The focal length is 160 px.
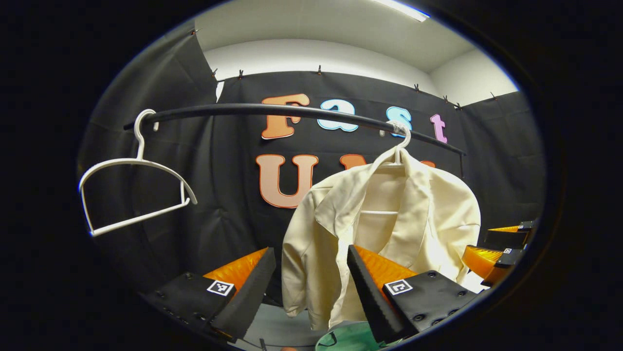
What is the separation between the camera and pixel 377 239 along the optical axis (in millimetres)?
257

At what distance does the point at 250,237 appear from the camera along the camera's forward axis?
0.811m

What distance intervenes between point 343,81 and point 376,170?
0.925 meters

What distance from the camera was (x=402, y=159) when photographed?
24.4 centimetres

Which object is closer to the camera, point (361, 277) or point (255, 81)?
point (361, 277)

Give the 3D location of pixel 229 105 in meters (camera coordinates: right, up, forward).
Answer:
(-0.107, 0.107, 0.161)

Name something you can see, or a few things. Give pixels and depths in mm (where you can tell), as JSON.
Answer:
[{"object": "black rail", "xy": [272, 110], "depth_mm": 185}, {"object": "empty white hanger", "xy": [131, 190]}, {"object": "jacket", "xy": [384, 219], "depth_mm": 253}]

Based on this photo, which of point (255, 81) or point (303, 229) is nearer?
point (303, 229)

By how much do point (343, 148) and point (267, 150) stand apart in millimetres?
391

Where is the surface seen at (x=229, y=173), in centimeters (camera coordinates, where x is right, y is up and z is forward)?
(-45.3, 2.5, 78.1)

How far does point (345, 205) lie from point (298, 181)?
1.764 ft

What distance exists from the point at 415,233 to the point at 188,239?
2.792 feet

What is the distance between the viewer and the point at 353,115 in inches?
8.82

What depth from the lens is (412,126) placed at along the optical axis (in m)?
0.777

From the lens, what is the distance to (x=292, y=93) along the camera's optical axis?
0.831 metres

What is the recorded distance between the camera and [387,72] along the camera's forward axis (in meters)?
0.876

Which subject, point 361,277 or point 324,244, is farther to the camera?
point 324,244

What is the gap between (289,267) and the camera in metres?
0.313
